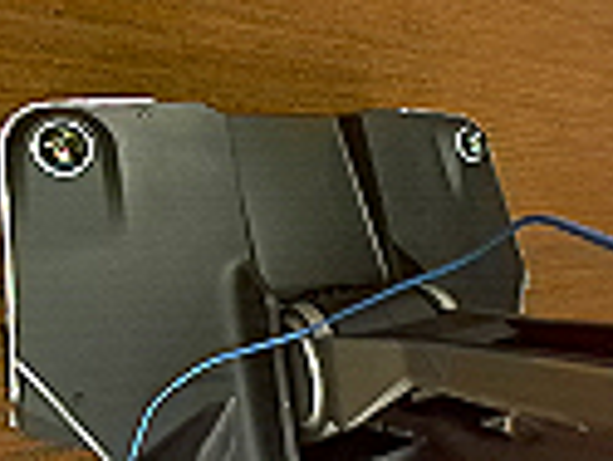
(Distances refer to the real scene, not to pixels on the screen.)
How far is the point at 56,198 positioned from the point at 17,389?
17.2 centimetres

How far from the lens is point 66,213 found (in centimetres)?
41.7

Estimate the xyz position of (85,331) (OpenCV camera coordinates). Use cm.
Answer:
(-20.2, 9.2, 40.1)

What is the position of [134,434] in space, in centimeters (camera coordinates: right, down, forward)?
(-15.4, 18.3, 39.4)

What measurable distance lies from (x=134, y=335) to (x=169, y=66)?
492 millimetres

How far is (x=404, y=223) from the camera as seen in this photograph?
0.591 metres

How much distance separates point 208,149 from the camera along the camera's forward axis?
0.493 m

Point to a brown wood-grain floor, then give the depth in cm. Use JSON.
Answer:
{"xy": [286, 56], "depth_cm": 75.2}

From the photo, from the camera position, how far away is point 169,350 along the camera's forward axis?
1.377 feet

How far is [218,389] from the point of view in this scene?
1.384 feet

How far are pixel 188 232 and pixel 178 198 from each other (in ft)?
0.127

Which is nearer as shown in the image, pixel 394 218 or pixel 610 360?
pixel 610 360

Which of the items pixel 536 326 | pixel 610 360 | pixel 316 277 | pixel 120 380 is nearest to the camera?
pixel 610 360

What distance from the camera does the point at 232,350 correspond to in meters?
0.436

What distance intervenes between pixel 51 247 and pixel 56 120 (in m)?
0.124

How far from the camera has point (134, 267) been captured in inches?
16.95

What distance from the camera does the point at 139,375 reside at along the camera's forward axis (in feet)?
1.333

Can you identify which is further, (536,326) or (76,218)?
(76,218)

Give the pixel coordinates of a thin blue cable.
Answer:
(399, 286)
